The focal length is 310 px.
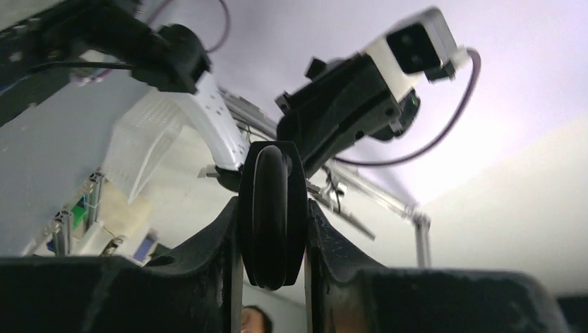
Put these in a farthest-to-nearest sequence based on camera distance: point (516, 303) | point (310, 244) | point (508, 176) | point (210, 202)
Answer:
point (210, 202) > point (508, 176) > point (310, 244) > point (516, 303)

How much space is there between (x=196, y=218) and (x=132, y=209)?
45.6 cm

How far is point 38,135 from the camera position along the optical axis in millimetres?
427

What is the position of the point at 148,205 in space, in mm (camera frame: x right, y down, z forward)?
(-809, 218, 1680)

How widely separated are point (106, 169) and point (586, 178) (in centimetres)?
140.3

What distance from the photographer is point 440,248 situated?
1.403 m

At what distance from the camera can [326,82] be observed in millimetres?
267

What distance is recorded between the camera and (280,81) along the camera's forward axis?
75.1cm

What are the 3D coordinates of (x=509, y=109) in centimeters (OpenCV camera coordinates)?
(48.7, -12.8, 68.6)

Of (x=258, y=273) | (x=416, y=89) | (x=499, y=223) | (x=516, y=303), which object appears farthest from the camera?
(x=499, y=223)

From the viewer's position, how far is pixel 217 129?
1.602 feet

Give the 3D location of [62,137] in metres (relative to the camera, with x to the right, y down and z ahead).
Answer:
(-0.385, -0.049, 0.498)

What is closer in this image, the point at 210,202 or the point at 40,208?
the point at 40,208

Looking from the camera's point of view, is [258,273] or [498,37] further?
[498,37]

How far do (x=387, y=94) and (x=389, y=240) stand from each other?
122.6 cm

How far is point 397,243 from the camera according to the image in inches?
53.97

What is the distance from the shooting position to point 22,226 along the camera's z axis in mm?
539

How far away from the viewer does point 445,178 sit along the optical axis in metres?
0.876

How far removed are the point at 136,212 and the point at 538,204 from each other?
1773 mm

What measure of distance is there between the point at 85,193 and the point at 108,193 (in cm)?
8.7

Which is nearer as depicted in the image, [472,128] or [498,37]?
[498,37]

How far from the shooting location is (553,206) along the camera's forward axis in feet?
3.519

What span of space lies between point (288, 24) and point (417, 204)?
0.676 meters
